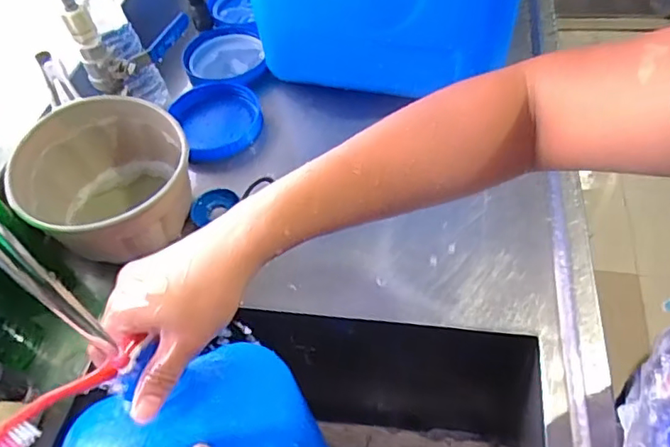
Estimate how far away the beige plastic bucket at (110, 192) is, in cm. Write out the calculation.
Edge pixels: (4, 181), (190, 181)
Real size ≈ 20.2 cm
Size in pixels = 190 - 4 = 186 px
Focal length ≈ 550 px
Distance = focal length · real size / size in pixels = 550 · 20.2 / 186 = 59.7 cm
